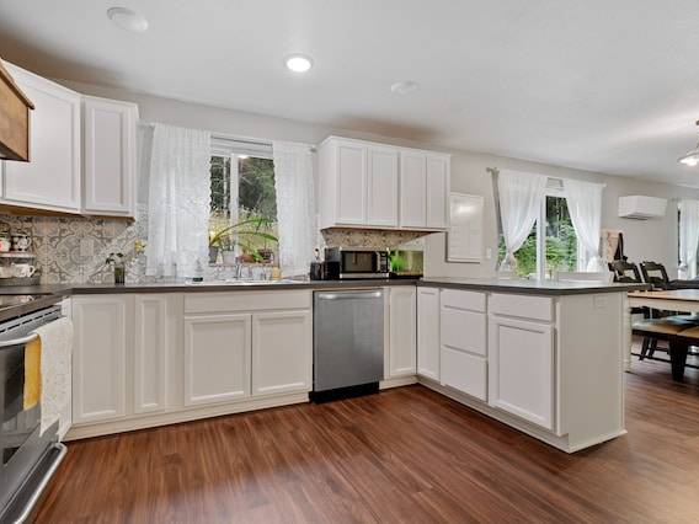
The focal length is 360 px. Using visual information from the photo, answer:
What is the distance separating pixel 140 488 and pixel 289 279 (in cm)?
187

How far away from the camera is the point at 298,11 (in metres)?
1.93

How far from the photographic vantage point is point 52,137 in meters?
2.13

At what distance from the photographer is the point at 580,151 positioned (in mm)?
4523

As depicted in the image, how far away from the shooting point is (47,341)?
1.48 m

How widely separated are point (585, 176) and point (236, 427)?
223 inches

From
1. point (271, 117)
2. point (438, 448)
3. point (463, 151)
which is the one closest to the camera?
point (438, 448)

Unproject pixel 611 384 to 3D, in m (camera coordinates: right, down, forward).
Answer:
(1.59, 0.75, 2.29)

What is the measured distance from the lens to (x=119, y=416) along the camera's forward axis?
2166 mm

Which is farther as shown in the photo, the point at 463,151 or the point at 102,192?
the point at 463,151

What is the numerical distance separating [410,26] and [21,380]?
2541 mm

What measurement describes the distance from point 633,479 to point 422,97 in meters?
2.80

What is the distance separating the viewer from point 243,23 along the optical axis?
202cm

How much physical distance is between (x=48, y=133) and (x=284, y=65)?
5.03 feet

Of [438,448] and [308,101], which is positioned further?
[308,101]

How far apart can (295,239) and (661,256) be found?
6.30 m

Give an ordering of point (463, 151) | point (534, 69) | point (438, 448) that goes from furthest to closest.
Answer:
point (463, 151) > point (534, 69) > point (438, 448)

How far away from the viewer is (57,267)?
2.47 m

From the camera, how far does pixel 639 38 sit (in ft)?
7.34

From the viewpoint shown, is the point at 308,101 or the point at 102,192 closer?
the point at 102,192

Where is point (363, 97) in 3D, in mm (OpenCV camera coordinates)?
(109, -1347, 2980)

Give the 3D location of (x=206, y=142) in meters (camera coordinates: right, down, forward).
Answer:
(-1.20, -1.00, 2.96)

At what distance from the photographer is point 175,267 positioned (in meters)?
2.82
